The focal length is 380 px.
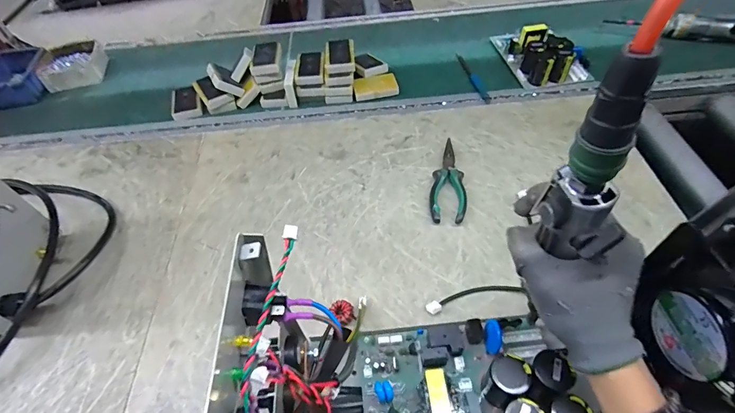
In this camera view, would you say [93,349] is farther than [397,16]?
No

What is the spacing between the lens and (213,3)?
989mm

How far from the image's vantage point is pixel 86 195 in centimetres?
60.0

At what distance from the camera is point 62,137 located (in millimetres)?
693

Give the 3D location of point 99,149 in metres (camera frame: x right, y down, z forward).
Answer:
(-0.474, -0.102, 0.676)

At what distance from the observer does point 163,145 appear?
2.219 ft

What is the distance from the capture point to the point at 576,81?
0.693m

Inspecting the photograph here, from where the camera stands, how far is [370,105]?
706mm

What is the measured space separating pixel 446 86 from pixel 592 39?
1.130 feet

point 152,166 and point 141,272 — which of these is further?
point 152,166

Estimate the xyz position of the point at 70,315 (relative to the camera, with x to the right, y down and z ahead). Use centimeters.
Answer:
(-37.6, 13.8, 48.3)

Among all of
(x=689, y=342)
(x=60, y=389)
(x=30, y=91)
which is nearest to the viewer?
(x=689, y=342)

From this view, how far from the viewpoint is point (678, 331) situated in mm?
284

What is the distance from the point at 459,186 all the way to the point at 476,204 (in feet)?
0.116

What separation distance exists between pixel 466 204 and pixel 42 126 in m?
0.848

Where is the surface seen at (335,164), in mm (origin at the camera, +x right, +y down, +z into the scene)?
(-52, -67, 616)

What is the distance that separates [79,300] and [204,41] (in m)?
0.631

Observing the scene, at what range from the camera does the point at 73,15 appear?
101.4 cm

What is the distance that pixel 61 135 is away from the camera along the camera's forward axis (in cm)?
69.5

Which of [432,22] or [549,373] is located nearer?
[549,373]

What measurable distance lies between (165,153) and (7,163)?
28.2cm

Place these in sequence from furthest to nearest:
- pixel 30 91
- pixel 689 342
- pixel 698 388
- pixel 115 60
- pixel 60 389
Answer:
pixel 115 60 > pixel 30 91 > pixel 60 389 > pixel 698 388 > pixel 689 342

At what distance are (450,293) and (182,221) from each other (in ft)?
1.299
